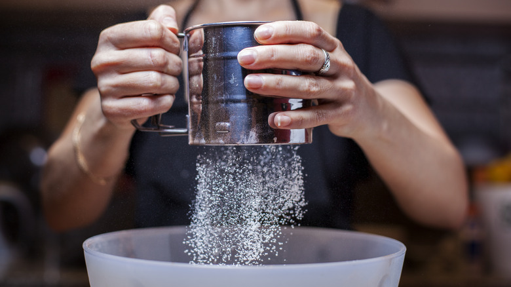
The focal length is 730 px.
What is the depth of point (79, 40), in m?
0.61
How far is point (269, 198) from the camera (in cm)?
59.1
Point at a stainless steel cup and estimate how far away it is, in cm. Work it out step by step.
Position in the image: (227, 92)
Opposite edges: (185, 29), (263, 143)
Size in the image = √((263 − 185)² + (143 − 29)²) = 138 px
Physical size ≈ 10.1 cm
Distance = focal length × physical size ÷ size in the image = 730 × 10.1 ÷ 138 = 53.4 cm
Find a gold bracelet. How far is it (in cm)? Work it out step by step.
Position in the image: (80, 154)
Opposite edges: (76, 118), (99, 185)
Size in the image = √((99 − 76)² + (185 − 118)²) = 71 px
Physical size ≈ 6.3 cm
Distance = focal length × physical size ÷ size in the image = 730 × 6.3 ÷ 71 = 64.8 cm
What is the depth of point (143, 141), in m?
0.60
